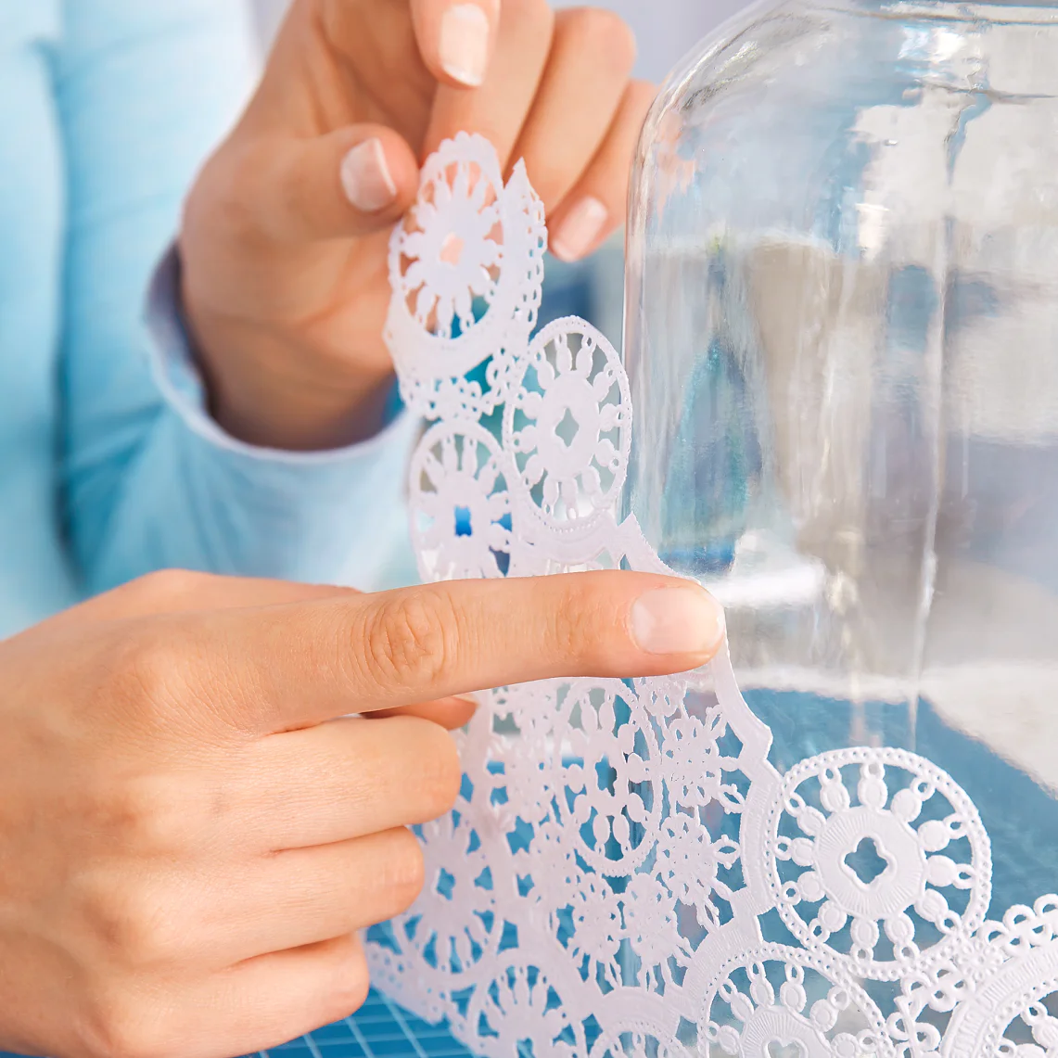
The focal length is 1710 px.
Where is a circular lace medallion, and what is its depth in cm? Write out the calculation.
Location: (877, 858)
Edges: (793, 770), (953, 943)
Span in pixels = √((953 − 793)² + (943 − 770)²) = 236 px
Real span ≈ 3.4 cm
Distance from the camera = focal length × real span / span in pixels = 1710 × 3.4 / 236 = 24.6 cm
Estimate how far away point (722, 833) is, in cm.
26.6
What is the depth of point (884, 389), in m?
0.25
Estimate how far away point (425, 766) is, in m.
0.30
